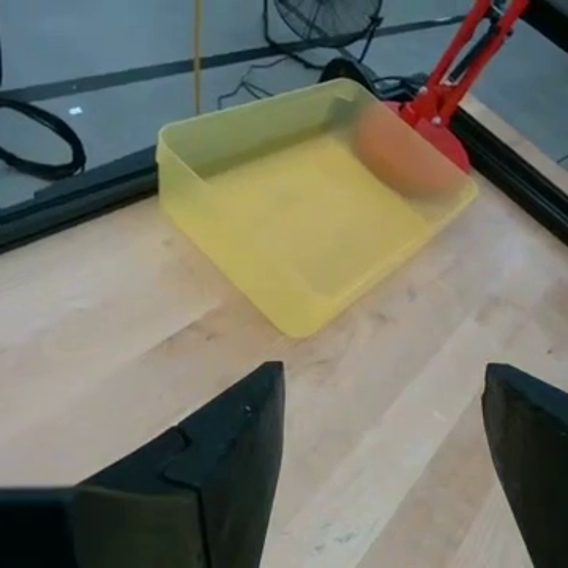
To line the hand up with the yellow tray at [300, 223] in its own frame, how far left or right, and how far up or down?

1.7 inches left, 1.9 inches down

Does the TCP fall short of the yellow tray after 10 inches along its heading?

Yes

